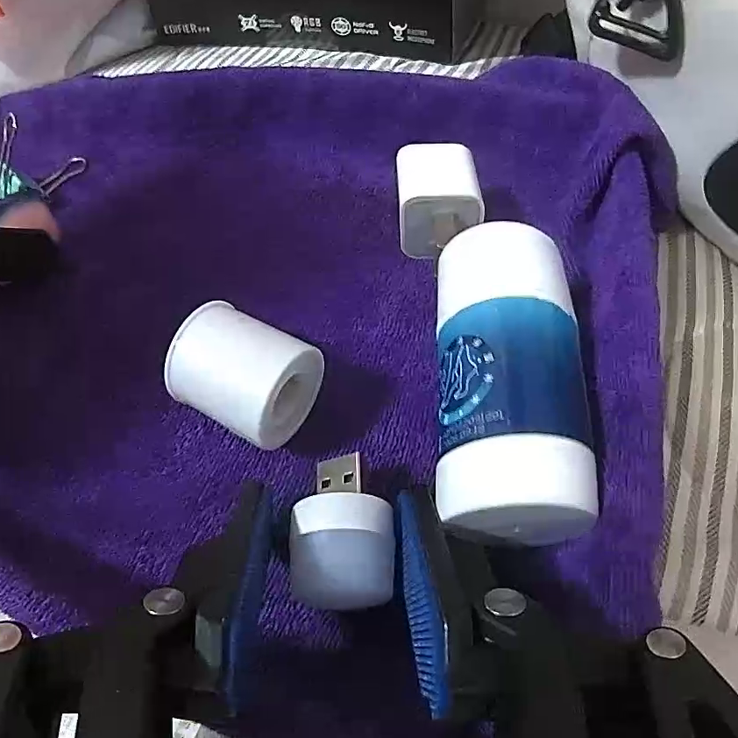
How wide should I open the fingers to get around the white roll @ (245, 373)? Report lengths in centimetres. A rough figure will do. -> My estimate is 3 centimetres.
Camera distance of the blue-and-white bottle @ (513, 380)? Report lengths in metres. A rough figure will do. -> 0.11 metres.
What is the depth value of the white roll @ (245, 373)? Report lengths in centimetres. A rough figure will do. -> The depth is 12 centimetres.
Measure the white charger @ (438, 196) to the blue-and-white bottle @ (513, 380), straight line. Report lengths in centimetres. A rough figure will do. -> Roughly 7 centimetres in a straight line.
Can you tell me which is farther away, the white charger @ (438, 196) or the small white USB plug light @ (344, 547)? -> Looks like the white charger.
